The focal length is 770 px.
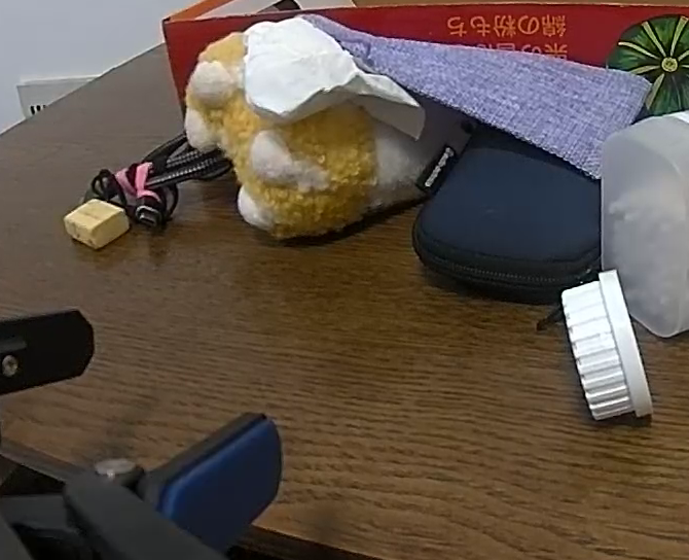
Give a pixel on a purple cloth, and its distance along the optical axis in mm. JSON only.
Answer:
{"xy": [519, 90], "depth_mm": 297}

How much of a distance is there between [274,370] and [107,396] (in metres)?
0.063

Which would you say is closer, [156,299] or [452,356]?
[452,356]

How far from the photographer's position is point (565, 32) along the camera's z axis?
1.094ft

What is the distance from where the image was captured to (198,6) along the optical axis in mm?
463

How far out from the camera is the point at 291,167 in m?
0.293

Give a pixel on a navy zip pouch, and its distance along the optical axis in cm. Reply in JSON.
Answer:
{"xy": [511, 223], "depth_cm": 25.6}

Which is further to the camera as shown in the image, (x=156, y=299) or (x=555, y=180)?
(x=156, y=299)

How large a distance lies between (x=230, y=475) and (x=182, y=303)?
0.657 feet

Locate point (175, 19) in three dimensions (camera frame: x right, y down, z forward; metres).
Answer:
(-0.109, -0.154, 0.442)

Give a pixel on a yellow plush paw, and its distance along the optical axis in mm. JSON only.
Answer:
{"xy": [316, 168], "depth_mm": 295}

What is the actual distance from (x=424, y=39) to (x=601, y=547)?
26.5 cm

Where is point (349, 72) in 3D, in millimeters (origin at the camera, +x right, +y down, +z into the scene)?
(0, -76, 276)

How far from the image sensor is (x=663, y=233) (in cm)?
21.6

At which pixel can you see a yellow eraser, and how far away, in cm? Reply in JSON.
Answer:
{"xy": [96, 223], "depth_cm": 36.0}

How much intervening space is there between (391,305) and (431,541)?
0.108 m

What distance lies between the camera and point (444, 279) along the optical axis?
11.29 inches

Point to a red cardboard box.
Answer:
(202, 34)

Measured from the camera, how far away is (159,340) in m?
0.288

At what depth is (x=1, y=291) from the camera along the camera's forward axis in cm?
34.9

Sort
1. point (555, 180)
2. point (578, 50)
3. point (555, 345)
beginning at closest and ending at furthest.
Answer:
1. point (555, 345)
2. point (555, 180)
3. point (578, 50)

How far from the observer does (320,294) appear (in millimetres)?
295
